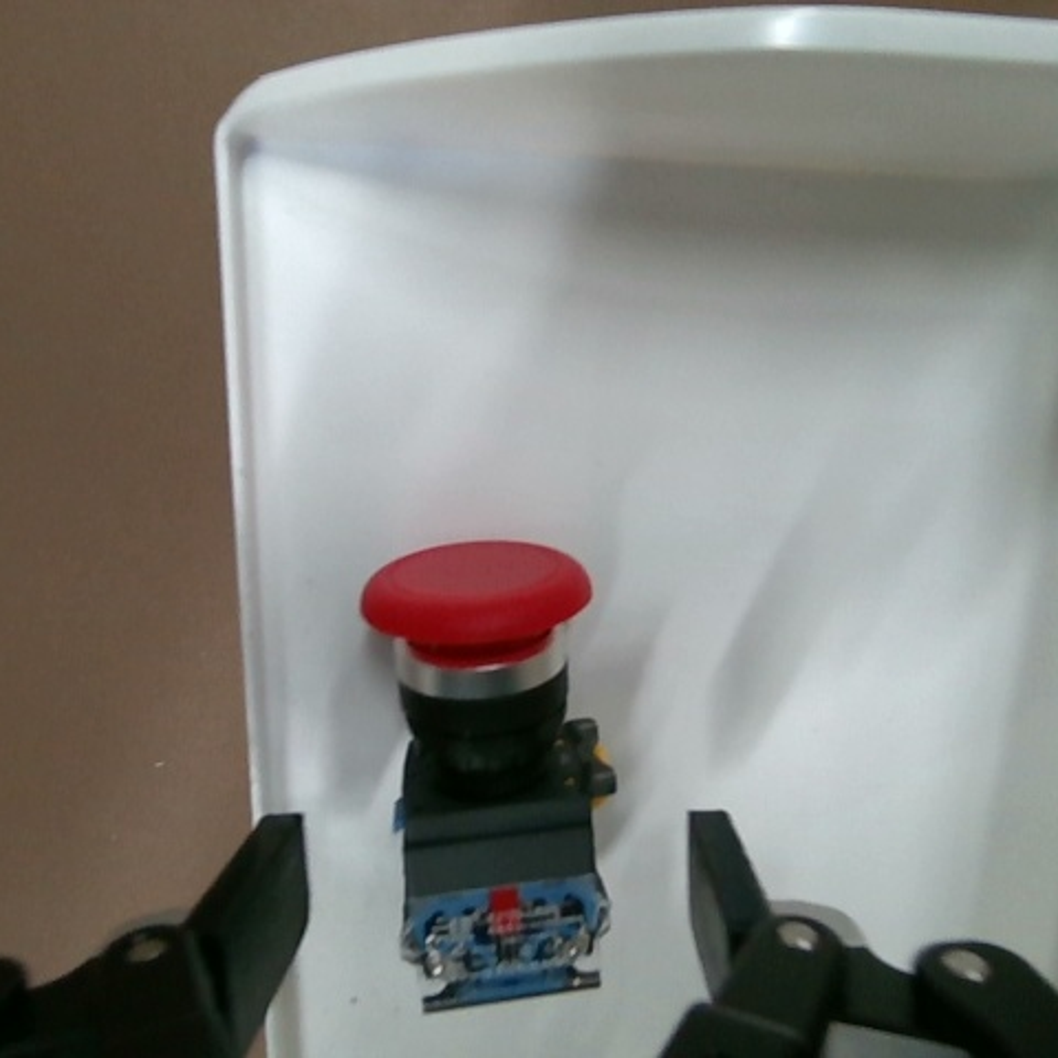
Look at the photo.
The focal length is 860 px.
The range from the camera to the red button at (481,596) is 13.3 cm.
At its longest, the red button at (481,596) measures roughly 3.6 cm.
